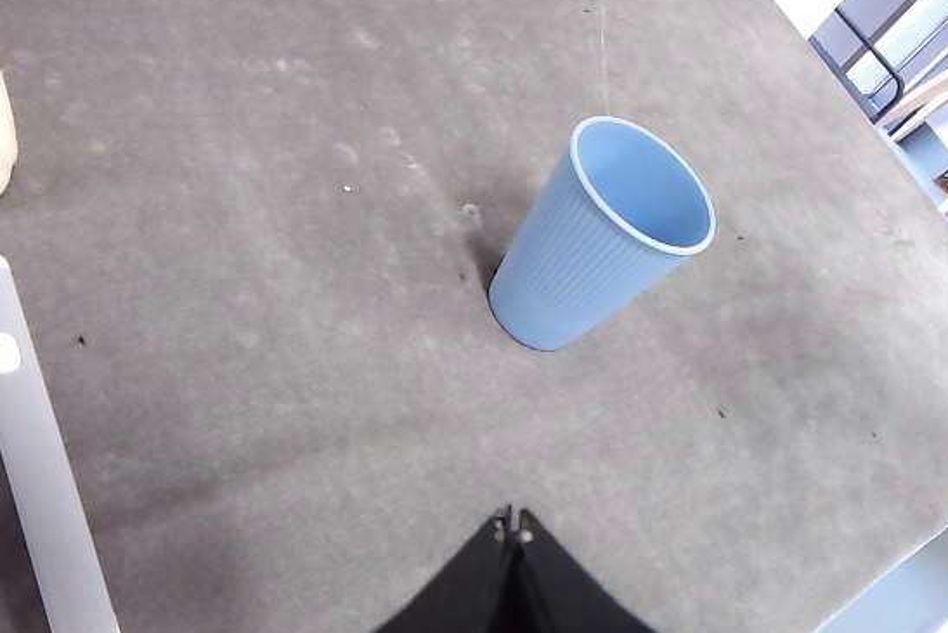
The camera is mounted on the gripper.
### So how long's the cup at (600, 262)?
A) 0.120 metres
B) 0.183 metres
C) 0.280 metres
A)

